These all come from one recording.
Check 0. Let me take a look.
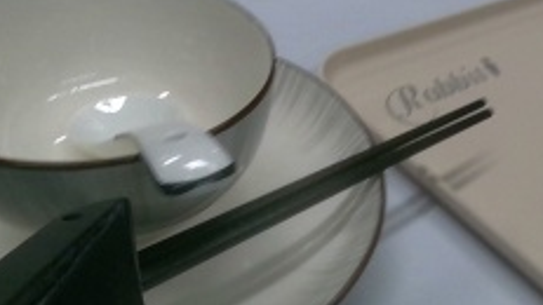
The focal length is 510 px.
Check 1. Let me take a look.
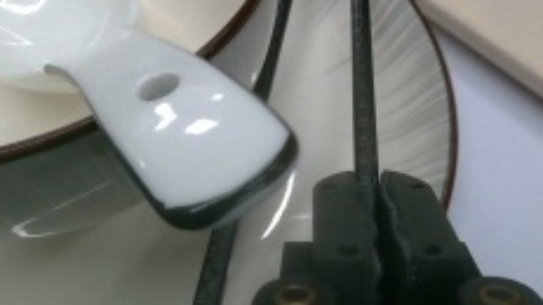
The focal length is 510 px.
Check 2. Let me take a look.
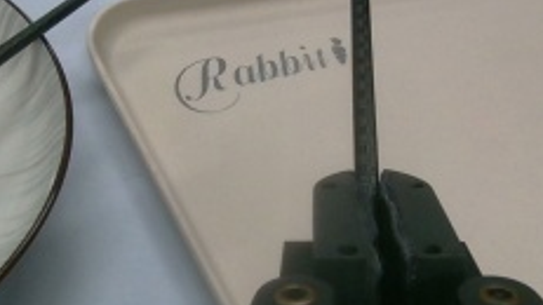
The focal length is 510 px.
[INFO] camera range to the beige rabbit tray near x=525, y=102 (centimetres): 29.6
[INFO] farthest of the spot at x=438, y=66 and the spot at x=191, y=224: spot at x=438, y=66
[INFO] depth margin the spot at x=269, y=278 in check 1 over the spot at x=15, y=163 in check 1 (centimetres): 5.2
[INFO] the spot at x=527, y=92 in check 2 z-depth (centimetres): 30.3
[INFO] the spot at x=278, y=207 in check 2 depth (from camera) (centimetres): 21.0
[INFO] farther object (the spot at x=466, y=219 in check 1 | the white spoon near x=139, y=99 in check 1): spot at x=466, y=219 in check 1
